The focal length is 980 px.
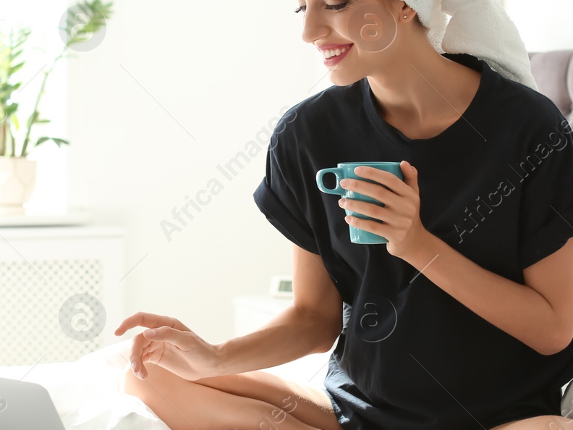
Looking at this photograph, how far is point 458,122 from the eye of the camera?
1.46 m

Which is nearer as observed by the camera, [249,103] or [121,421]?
[121,421]

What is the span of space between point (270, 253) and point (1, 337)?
102 centimetres

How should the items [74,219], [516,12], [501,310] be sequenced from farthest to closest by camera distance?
1. [74,219]
2. [516,12]
3. [501,310]

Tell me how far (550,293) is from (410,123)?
33 centimetres

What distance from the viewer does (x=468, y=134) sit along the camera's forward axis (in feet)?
4.77

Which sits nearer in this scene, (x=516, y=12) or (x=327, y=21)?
(x=327, y=21)

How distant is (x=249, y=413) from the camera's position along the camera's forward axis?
59.9 inches

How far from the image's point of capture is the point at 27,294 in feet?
10.1

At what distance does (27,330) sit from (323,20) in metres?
2.04

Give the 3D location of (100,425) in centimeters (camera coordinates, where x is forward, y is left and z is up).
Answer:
(141, 27, -30)

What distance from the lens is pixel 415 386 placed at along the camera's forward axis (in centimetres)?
147

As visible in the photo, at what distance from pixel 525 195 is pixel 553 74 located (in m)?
1.11

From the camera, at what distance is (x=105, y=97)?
330 cm

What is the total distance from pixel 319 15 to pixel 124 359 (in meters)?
0.81

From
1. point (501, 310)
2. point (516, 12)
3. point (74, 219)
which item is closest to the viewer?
point (501, 310)

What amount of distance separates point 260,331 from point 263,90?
2080mm

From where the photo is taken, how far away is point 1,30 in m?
3.24

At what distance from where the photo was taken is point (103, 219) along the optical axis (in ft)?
10.9

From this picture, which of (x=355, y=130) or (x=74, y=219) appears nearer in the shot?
(x=355, y=130)

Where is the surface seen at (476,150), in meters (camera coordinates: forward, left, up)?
(1.45, -0.28, 0.09)

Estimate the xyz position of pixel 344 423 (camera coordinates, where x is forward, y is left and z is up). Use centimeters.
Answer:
(158, -9, -33)

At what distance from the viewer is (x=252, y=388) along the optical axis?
1.60 meters
